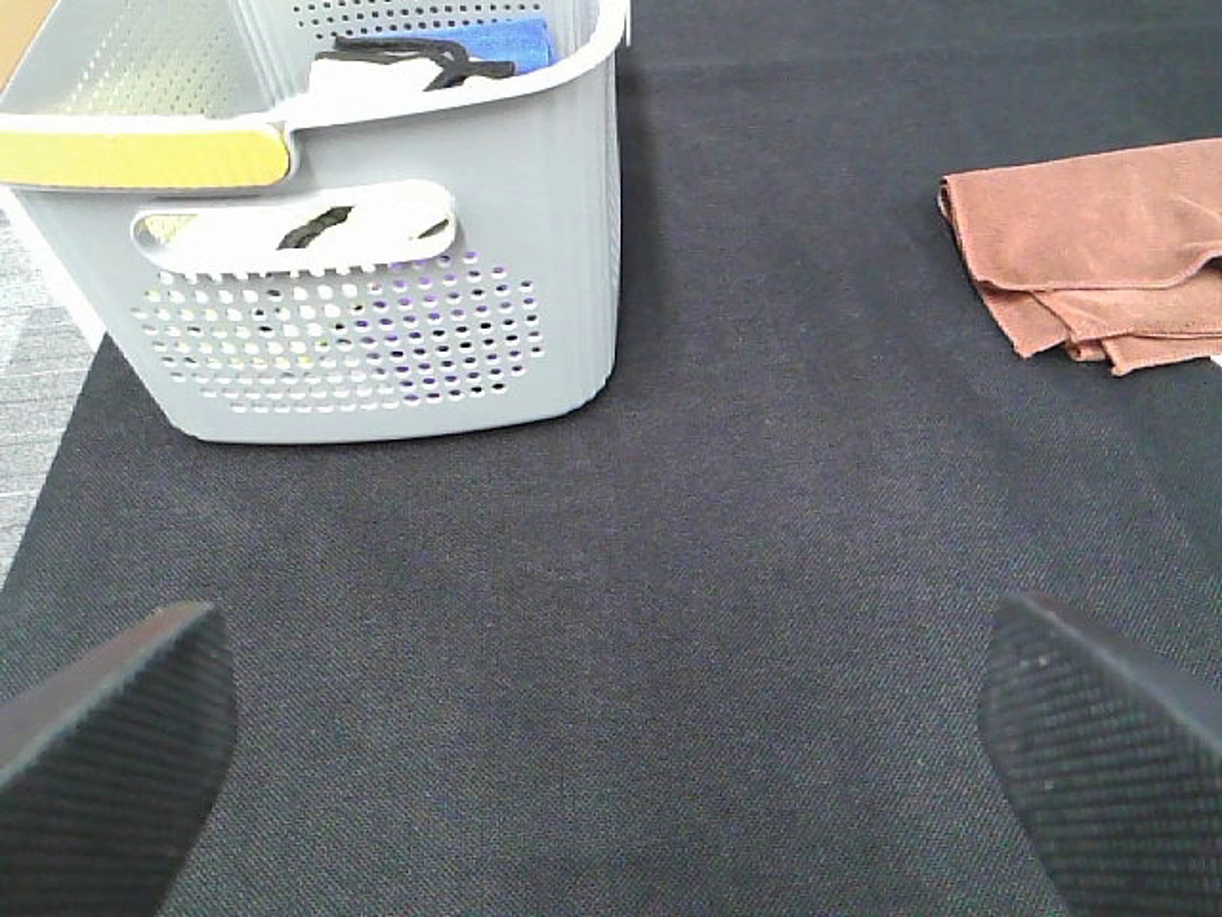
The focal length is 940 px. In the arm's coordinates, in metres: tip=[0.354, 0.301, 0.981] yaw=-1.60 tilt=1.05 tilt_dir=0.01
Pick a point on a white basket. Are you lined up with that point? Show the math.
White basket: at (478, 325)
Where the gripper would land if lowered straight down: below the picture
Offset right in the picture ≈ -0.061 m
Offset up in the picture ≈ 0.226 m
Picture right, in the arm's axes = (cos(yaw), sin(yaw)) = (cos(-1.60), sin(-1.60)) = (-0.029, -1.000)
Picture up, in the arm's axes = (-sin(yaw), cos(yaw)) = (1.000, -0.029)
Move = offset right * picture right + offset up * picture up = -0.061 * (-0.029, -1.000) + 0.226 * (1.000, -0.029) = (0.228, 0.054) m
Target = tip + move = (0.354, 0.301) + (0.228, 0.054) = (0.582, 0.355) m
Distance to move = sqrt(0.228^2 + 0.054^2) = 0.234 m
Lined up (within 0.02 m)? 0.234 >= 0.02, so no
